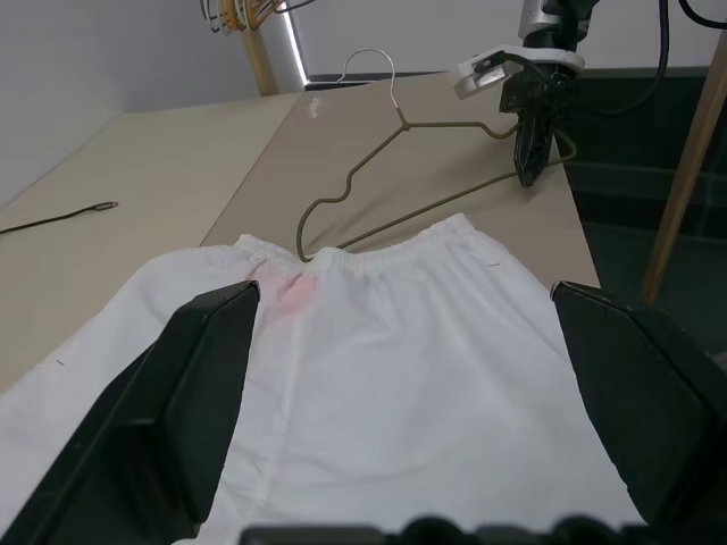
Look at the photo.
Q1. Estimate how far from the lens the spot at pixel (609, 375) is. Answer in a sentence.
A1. The spot at pixel (609, 375) sits about 0.082m away.

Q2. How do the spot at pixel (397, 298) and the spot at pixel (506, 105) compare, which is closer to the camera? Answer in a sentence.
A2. That's the spot at pixel (397, 298).

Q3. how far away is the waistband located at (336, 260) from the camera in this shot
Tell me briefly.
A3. Roughly 0.418m from the viewpoint.

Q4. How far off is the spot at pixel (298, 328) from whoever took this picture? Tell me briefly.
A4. Somewhere near 0.375m.

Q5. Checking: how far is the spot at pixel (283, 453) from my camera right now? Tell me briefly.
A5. Approximately 0.300m.

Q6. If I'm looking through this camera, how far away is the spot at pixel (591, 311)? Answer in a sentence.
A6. The depth is 0.089m.

